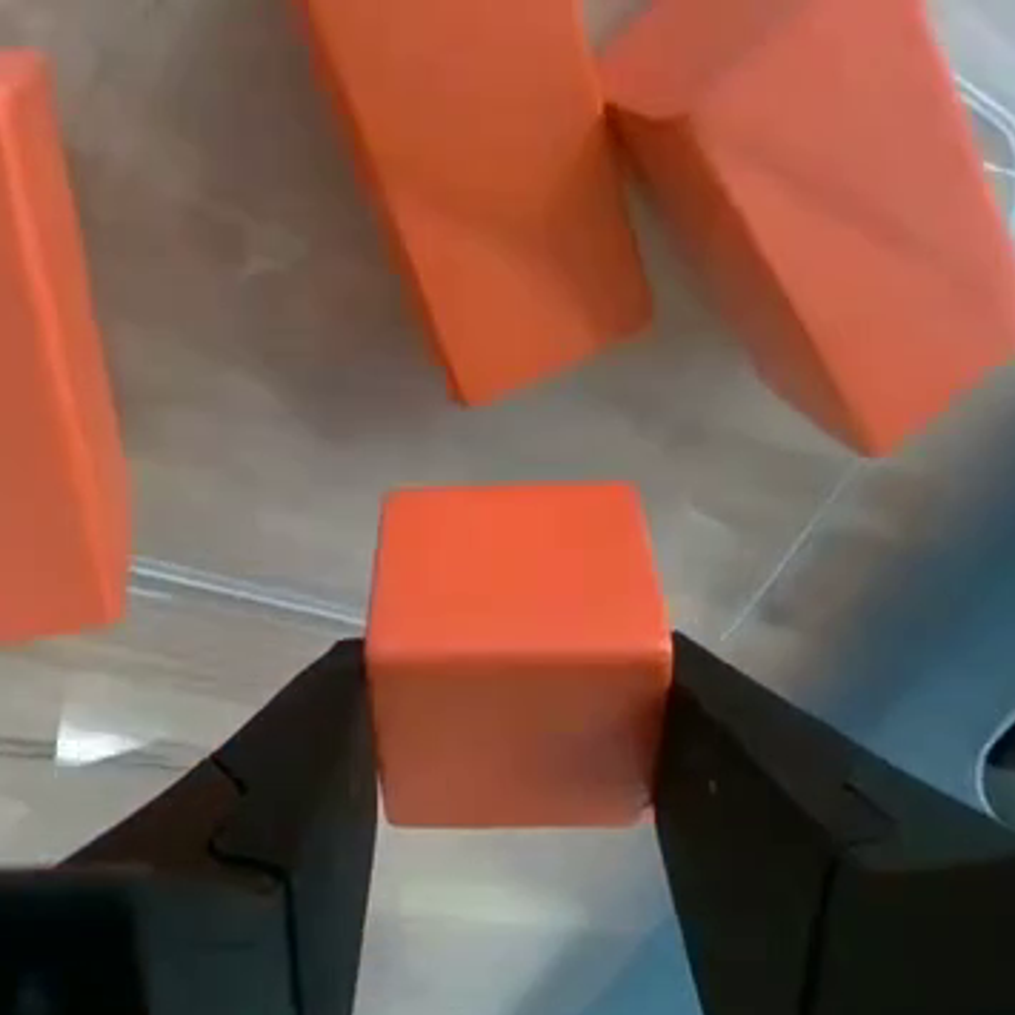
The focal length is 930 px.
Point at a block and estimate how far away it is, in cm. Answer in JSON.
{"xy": [518, 613], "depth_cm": 9.1}
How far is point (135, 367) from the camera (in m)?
0.134
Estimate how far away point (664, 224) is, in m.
0.133
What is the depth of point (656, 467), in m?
0.169
